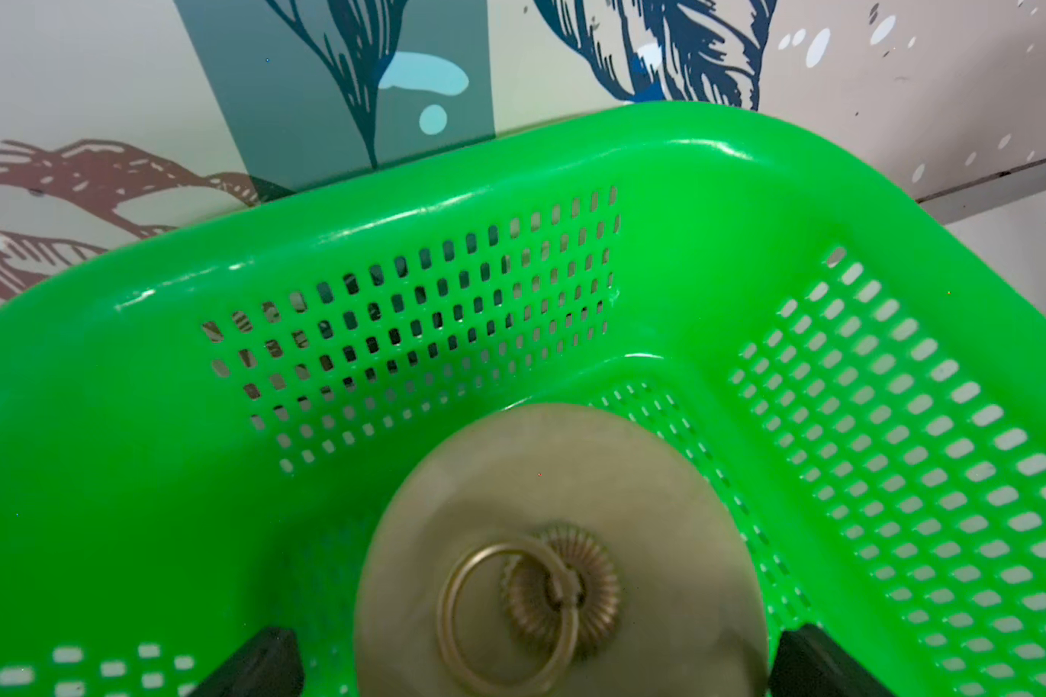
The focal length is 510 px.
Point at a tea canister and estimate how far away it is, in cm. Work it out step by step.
Pixel: (648, 510)
Edges: (355, 613), (764, 613)
Size in the image = 764 - 355 = 409 px
True size: about 7.8 cm
Distance = focal length * true size / size in the image = 510 * 7.8 / 409 = 9.7 cm
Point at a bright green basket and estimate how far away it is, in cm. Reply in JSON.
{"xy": [687, 136], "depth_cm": 16.5}
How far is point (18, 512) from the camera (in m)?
0.11
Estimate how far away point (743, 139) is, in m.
0.17
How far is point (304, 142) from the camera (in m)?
0.17
